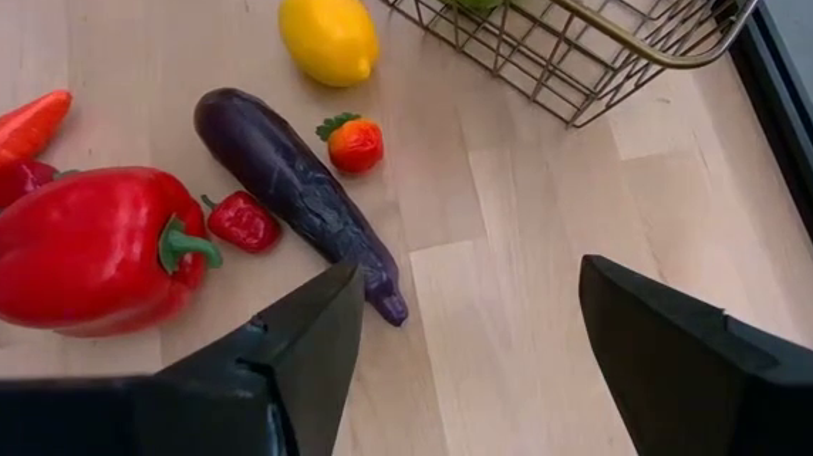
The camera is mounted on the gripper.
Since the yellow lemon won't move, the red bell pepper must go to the right in the image to meet it.
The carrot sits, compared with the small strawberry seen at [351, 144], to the left in the photo.
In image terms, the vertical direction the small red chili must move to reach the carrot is up.
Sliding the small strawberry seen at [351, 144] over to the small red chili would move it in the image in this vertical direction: down.
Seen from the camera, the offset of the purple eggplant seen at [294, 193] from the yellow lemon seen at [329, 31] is 0.014 metres to the left, 0.092 metres down and 0.018 metres back.
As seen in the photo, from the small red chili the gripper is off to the right.
